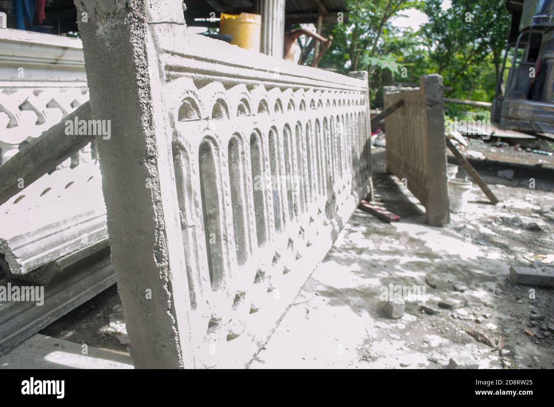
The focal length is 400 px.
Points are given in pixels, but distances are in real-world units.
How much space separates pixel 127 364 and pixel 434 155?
414 centimetres

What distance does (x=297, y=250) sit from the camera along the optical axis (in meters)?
3.00

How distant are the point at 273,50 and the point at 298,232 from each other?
254 centimetres

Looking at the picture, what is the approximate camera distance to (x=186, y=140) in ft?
5.45

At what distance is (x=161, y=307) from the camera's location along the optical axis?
5.17ft

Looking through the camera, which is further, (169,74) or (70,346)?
(70,346)

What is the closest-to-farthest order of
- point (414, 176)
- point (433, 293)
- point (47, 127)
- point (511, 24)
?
1. point (47, 127)
2. point (433, 293)
3. point (414, 176)
4. point (511, 24)

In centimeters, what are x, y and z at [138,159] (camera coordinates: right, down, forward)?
(-50, -16, 145)

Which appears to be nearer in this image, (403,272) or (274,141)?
(274,141)

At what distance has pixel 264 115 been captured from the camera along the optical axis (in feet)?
8.03

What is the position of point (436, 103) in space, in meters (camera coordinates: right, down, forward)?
(1.91, -1.20, 4.77)

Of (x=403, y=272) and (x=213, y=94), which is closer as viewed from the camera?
(x=213, y=94)

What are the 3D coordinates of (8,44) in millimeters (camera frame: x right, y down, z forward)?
(-1567, -927, 2322)

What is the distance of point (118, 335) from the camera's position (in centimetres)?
265

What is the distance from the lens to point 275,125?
261 centimetres

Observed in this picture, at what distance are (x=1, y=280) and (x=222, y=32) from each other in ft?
9.08

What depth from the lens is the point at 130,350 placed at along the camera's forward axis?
1739 mm

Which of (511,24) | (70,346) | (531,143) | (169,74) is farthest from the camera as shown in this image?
(531,143)

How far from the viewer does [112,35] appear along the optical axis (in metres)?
1.38

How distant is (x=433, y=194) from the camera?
16.3ft

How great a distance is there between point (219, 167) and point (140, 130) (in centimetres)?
58

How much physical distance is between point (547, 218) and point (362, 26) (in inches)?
410

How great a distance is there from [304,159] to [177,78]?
1.73 m
